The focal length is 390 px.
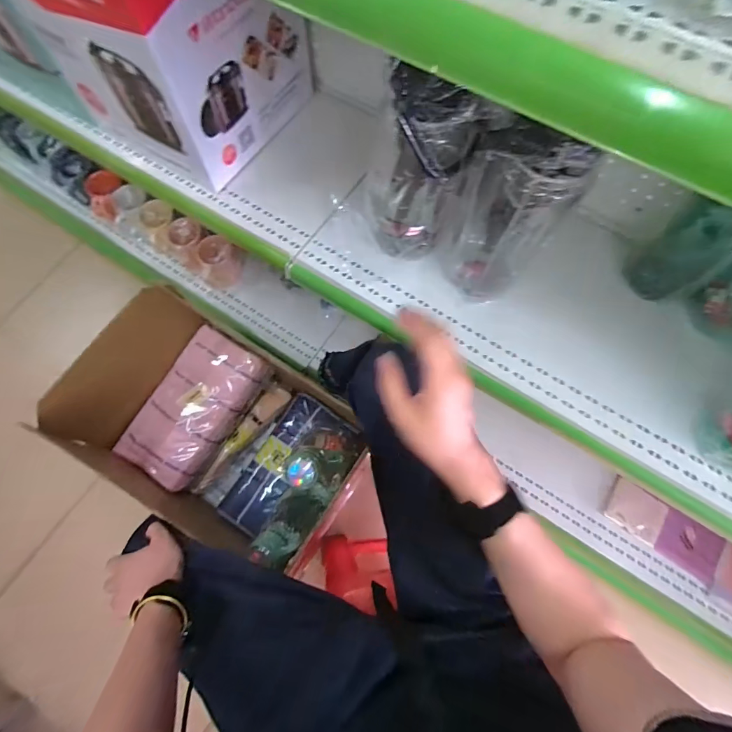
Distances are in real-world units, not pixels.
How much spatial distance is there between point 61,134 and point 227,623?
914 millimetres

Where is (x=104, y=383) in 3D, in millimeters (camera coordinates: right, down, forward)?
(-505, 34, 756)

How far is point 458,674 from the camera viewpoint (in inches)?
16.07

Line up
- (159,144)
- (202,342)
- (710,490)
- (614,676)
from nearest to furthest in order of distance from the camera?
(614,676), (710,490), (159,144), (202,342)

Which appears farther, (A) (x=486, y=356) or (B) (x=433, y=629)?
(A) (x=486, y=356)

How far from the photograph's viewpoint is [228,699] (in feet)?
1.510

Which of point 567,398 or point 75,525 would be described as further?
point 75,525

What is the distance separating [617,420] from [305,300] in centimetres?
72.3

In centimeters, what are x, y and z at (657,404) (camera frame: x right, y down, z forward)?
(41.4, 5.5, 55.7)

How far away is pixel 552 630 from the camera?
339mm

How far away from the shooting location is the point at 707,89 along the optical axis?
0.192 m

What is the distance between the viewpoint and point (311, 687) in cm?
45.3

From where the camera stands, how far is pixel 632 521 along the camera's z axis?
2.845 ft

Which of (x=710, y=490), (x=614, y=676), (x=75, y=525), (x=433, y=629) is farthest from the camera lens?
(x=75, y=525)

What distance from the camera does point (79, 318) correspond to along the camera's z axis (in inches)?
62.88

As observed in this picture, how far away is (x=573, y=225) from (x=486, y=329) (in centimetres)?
21.0

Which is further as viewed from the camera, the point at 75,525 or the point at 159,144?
the point at 75,525

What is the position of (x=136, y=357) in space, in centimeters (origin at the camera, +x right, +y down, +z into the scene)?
(-46.5, -1.8, 79.3)

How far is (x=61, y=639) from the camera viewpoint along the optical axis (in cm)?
95.9

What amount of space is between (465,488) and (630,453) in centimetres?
32.3

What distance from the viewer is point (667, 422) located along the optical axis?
0.545 meters

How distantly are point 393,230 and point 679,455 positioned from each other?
49.3cm

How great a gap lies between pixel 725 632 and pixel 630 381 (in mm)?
673
